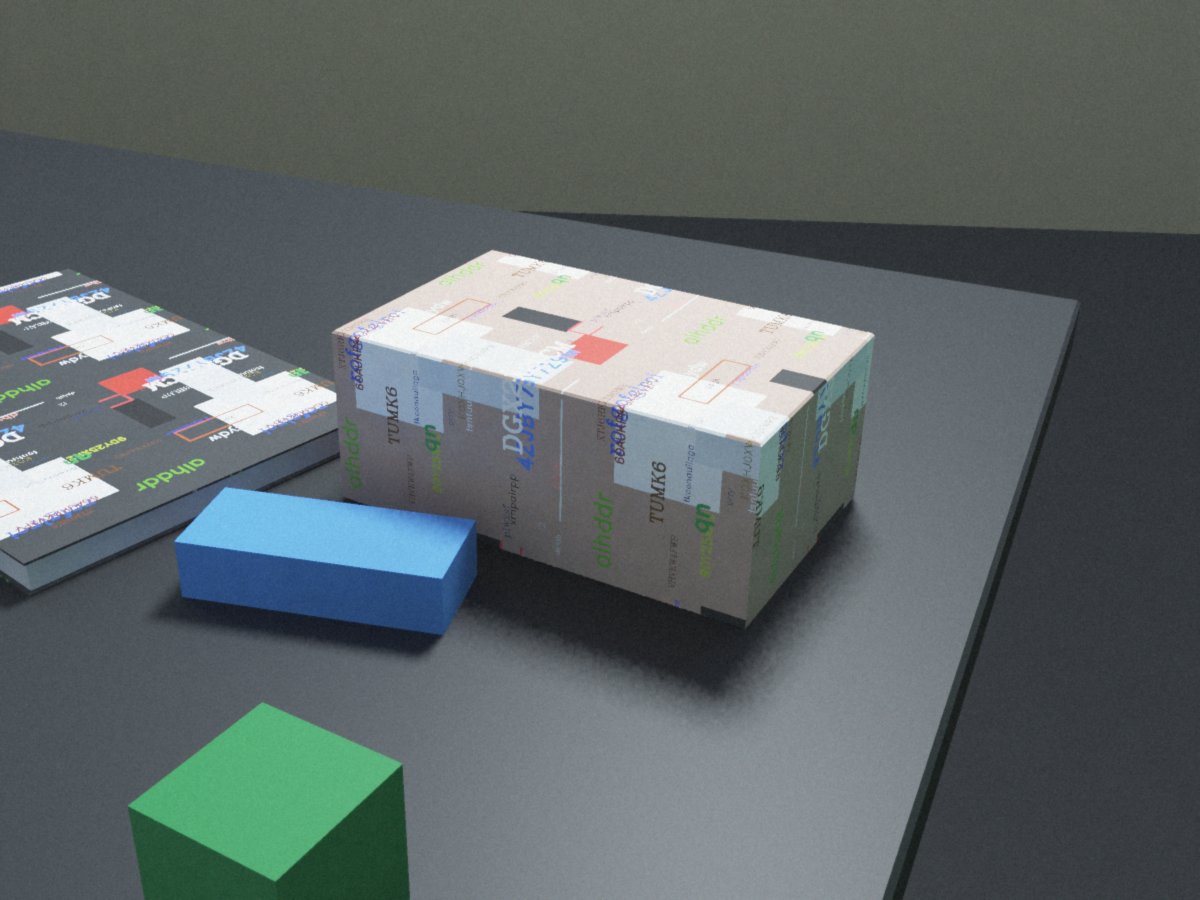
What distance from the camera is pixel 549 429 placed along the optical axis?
1.430ft

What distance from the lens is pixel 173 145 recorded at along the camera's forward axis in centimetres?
341.4

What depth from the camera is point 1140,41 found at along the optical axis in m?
3.21

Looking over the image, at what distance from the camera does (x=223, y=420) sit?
0.52 metres

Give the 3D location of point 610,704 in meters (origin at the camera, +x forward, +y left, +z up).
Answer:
(0.395, -0.003, -0.074)

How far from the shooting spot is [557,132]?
336.1 centimetres

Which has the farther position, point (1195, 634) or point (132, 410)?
point (1195, 634)

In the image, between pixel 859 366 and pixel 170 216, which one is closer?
pixel 859 366

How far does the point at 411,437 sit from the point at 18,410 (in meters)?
0.17

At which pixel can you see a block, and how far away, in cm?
[329,559], 42.2 cm

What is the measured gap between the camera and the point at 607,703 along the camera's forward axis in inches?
15.57

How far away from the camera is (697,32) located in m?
3.24

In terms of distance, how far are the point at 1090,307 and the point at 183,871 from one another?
2.92 m

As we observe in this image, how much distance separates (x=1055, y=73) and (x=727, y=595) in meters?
3.15

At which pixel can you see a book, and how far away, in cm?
(133,425), 51.7 cm

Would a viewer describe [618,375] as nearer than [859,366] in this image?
Yes

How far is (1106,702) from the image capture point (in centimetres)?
173.0

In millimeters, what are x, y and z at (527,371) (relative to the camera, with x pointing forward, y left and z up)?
(440, 23, 25)

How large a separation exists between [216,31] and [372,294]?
9.446 feet
